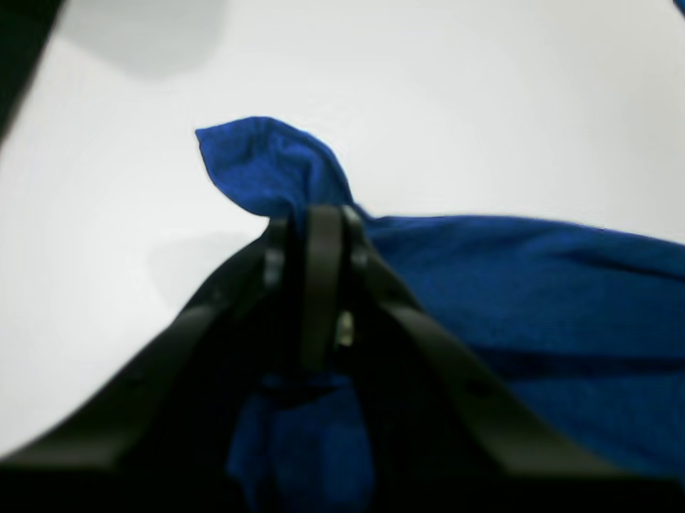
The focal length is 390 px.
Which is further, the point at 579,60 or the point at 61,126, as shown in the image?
the point at 579,60

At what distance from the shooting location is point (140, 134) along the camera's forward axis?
0.614 feet

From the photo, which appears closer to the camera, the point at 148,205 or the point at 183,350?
the point at 183,350

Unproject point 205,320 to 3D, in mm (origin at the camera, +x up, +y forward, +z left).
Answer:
(-13, 76, 27)

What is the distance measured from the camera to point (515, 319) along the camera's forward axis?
170 mm

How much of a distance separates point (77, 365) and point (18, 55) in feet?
0.55

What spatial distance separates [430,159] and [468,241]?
0.199 ft

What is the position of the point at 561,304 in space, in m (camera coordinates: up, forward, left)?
(-0.021, 0.175, -0.095)

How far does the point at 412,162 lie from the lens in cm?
21.0

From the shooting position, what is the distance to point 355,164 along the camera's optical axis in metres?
0.20

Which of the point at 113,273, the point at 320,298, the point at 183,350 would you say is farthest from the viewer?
the point at 113,273

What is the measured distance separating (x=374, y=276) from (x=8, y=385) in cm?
15.5

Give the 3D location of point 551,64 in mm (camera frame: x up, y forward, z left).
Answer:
(121, 253, -131)

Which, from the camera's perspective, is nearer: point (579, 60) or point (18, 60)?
point (18, 60)

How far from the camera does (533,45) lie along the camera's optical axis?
25.5 cm

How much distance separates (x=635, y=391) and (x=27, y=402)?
0.815 ft

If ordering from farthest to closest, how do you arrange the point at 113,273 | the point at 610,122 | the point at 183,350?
the point at 610,122 > the point at 113,273 > the point at 183,350

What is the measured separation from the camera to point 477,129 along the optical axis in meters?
0.23

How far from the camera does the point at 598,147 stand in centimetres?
23.5

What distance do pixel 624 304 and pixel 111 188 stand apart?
0.787 ft

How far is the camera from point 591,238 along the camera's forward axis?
0.18 meters

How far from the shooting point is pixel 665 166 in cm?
24.0
